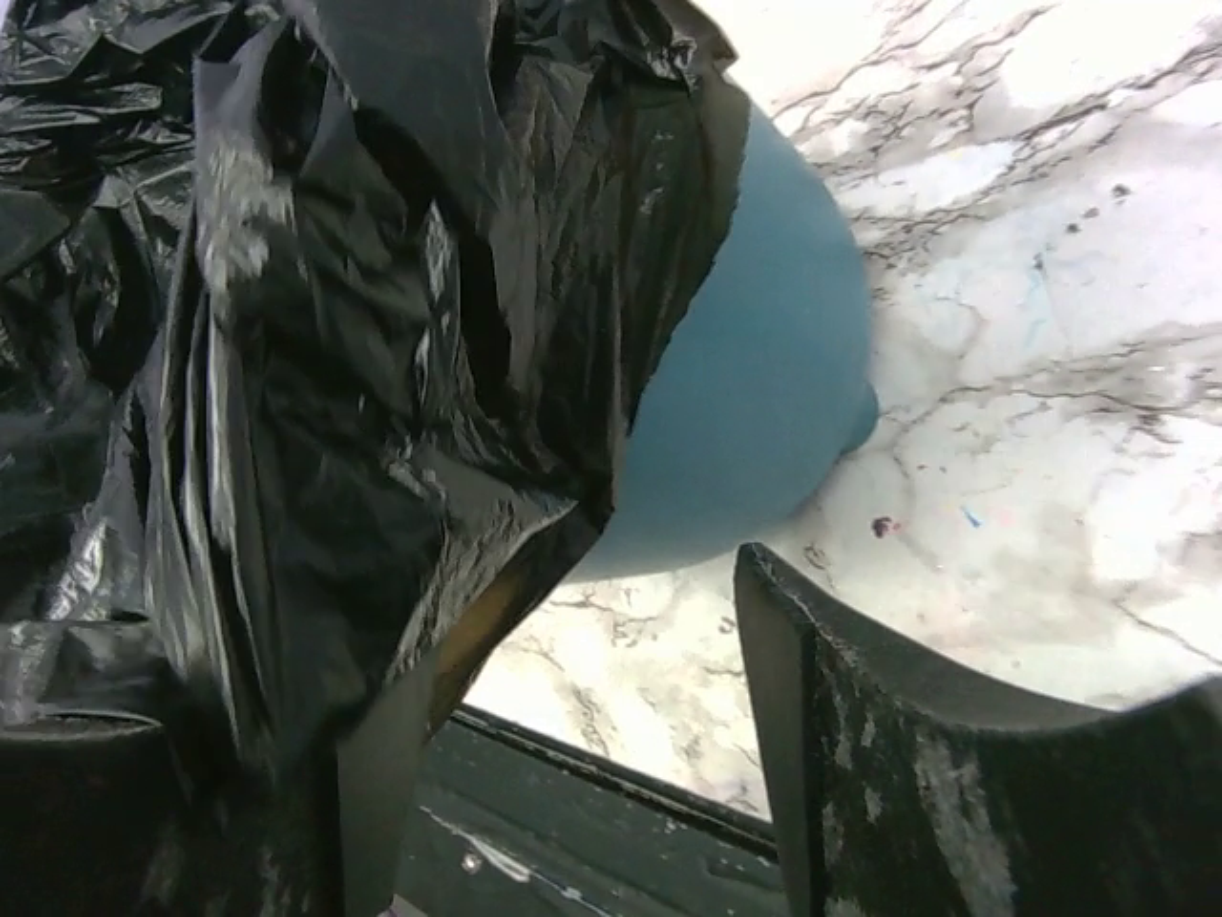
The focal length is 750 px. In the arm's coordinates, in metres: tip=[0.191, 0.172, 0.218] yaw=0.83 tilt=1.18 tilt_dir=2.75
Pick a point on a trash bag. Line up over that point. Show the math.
Trash bag: at (239, 535)
Going straight down, the gripper lands at: (931, 576)
Error right in the picture ≈ 0.021 m (as if seen from straight overhead; perspective puts the point's pixel left of the landing spot)
Error up in the picture ≈ 0.000 m
Picture right, in the arm's axes = (cos(yaw), sin(yaw)) = (cos(0.83), sin(0.83)) = (0.675, 0.738)
Picture up, in the arm's axes = (-sin(yaw), cos(yaw)) = (-0.738, 0.675)
Move = error right × picture right + error up × picture up = 0.021 × (0.675, 0.738) + 0.000 × (-0.738, 0.675) = (0.014, 0.015) m
Goal = tip + move = (0.191, 0.172) + (0.014, 0.015) = (0.205, 0.187) m
Distance to move = √(0.014² + 0.015²) = 0.021 m
Lined up before moving (within 0.02 m)? 0.021 ≥ 0.02, so no
